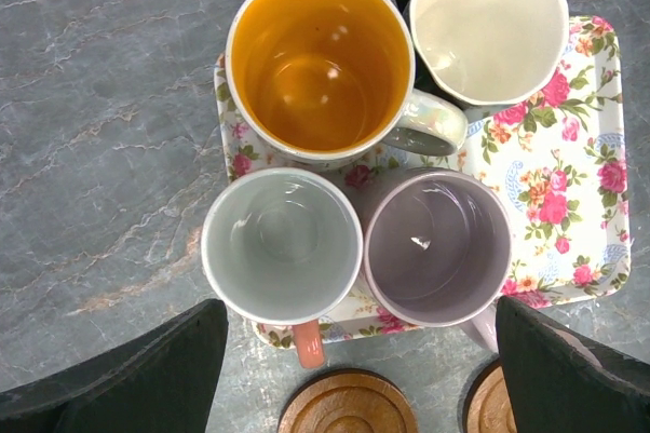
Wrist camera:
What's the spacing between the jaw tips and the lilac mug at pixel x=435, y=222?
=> about 20.5 cm
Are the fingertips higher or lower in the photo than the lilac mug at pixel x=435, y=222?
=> lower
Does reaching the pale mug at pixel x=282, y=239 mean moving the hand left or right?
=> left
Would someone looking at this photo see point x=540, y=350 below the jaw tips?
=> yes
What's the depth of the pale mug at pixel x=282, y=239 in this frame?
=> about 33.1 cm
